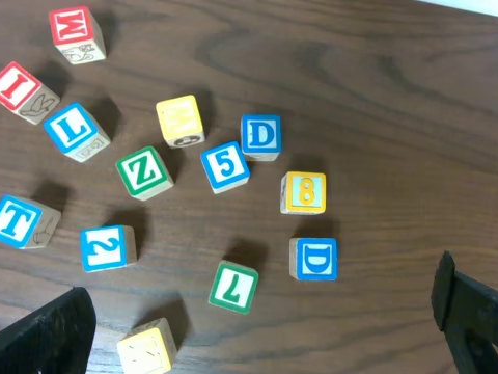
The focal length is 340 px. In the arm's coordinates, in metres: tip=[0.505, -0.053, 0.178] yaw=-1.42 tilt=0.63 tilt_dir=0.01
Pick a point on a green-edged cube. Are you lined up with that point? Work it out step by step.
Green-edged cube: pixel (237, 278)
Where the gripper would land if lowered straight down: (235, 274)
Error right in the image ≈ 0.001 m
Error up in the image ≈ -0.002 m
Image right, in the arm's axes = (cos(yaw), sin(yaw)) = (cos(-1.42), sin(-1.42)) = (0.150, -0.989)
Image up, in the arm's axes = (-sin(yaw), cos(yaw)) = (0.989, 0.150)
Move = error right × image right + error up × image up = 0.001 × (0.150, -0.989) + (-0.002) × (0.989, 0.150) = (-0.002, -0.001) m
Goal = tip + move = (0.505, -0.053) + (-0.002, -0.001) = (0.503, -0.054) m
Distance to move = √((-0.002)² + (-0.001)²) = 0.002 m
Lined up (within 0.02 m)? 0.002 < 0.02, so yes
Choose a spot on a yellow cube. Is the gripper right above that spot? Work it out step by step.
Yellow cube: pixel (182, 128)
Where the gripper would land if lowered straight down: (235, 274)
Error right in the image ≈ -0.043 m
Error up in the image ≈ 0.109 m
Image right, in the arm's axes = (cos(yaw), sin(yaw)) = (cos(-1.42), sin(-1.42)) = (0.150, -0.989)
Image up, in the arm's axes = (-sin(yaw), cos(yaw)) = (0.989, 0.150)
Move = error right × image right + error up × image up = -0.043 × (0.150, -0.989) + 0.109 × (0.989, 0.150) = (0.101, 0.059) m
Goal = tip + move = (0.505, -0.053) + (0.101, 0.059) = (0.606, 0.006) m
Distance to move = √(0.101² + 0.059²) = 0.117 m
Lined up (within 0.02 m)? 0.117 ≥ 0.02, so no
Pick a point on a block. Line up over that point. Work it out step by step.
Block: pixel (16, 88)
Where the gripper would land if lowered straight down: (235, 274)
Error right in the image ≈ -0.167 m
Error up in the image ≈ 0.134 m
Image right, in the arm's axes = (cos(yaw), sin(yaw)) = (cos(-1.42), sin(-1.42)) = (0.150, -0.989)
Image up, in the arm's axes = (-sin(yaw), cos(yaw)) = (0.989, 0.150)
Move = error right × image right + error up × image up = -0.167 × (0.150, -0.989) + 0.134 × (0.989, 0.150) = (0.107, 0.185) m
Goal = tip + move = (0.505, -0.053) + (0.107, 0.185) = (0.612, 0.132) m
Distance to move = √(0.107² + 0.185²) = 0.214 m
Lined up already (within 0.02 m)? 0.214 ≥ 0.02, so no
